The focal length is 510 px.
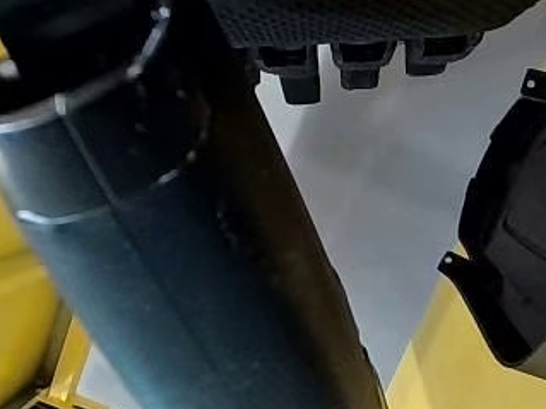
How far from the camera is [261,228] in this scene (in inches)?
2.56

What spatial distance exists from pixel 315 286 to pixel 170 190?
0.025m

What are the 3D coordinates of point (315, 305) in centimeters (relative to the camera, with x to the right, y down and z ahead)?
(0.6, 1.4, 7.1)

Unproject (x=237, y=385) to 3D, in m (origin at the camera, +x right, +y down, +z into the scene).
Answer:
(-0.005, 0.024, 0.069)

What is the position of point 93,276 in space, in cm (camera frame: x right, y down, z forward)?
(-2.2, 0.9, 6.5)

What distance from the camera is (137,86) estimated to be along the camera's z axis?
5.3cm

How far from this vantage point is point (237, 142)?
62 mm

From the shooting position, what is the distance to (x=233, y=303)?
0.212 feet

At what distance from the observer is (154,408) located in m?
0.073

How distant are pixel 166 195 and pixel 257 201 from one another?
0.040 feet

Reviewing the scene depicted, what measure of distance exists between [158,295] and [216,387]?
0.052ft

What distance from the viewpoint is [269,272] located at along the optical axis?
0.215ft

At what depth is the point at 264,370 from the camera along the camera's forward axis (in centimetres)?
6.9

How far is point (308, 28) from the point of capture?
7.4 cm

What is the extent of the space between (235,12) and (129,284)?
3.7 cm

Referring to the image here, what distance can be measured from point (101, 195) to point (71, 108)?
1.0 cm

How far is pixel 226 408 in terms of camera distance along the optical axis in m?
0.070
